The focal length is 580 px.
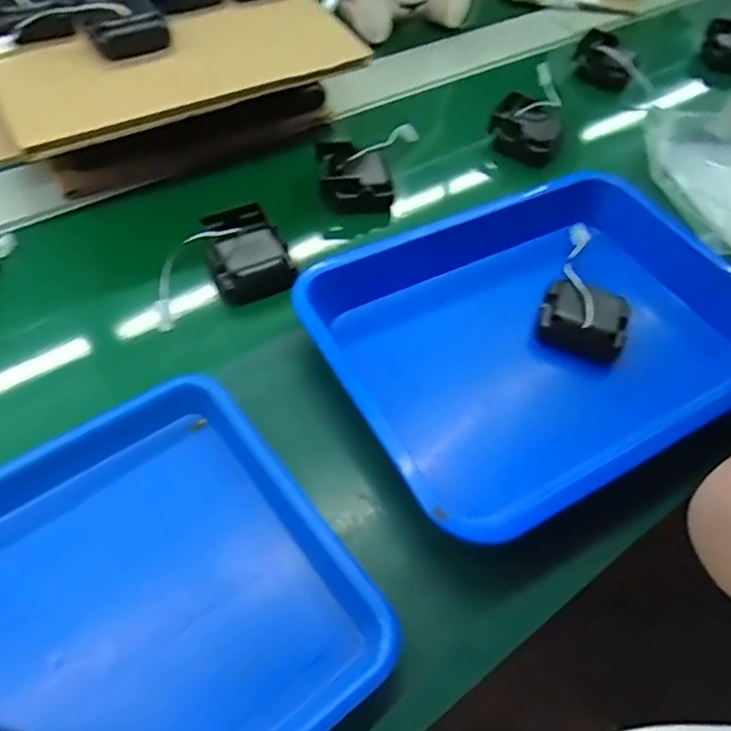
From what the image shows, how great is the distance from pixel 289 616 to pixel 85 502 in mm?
165

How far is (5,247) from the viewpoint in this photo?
52.8 cm

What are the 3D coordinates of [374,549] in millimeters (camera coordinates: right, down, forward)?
(6, 127, 398)

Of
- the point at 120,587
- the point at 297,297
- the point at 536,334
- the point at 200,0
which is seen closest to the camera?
the point at 120,587

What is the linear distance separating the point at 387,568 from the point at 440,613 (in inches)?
1.77

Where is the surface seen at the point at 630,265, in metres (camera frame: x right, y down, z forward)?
(0.266, -0.100, 0.578)

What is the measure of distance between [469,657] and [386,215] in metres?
0.425

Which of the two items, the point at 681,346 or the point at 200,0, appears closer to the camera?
the point at 681,346

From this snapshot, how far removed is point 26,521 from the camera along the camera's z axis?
390mm

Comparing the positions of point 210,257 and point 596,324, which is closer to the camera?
point 596,324

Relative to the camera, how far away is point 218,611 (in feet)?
1.205

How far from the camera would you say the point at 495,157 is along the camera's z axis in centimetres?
70.8

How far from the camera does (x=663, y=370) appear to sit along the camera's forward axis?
0.491 m

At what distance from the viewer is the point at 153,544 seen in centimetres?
39.2

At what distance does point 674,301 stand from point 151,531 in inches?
19.40

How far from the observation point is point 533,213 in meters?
0.617

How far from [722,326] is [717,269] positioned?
0.052 meters

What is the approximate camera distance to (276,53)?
0.608 metres

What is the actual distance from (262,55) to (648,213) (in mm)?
420

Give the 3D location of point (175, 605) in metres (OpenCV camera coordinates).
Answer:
(-0.122, 0.155, 0.371)

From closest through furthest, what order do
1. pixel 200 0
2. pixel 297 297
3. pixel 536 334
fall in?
pixel 297 297, pixel 536 334, pixel 200 0

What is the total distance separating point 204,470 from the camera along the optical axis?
41.5 cm

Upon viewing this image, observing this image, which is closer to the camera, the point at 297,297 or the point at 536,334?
the point at 297,297
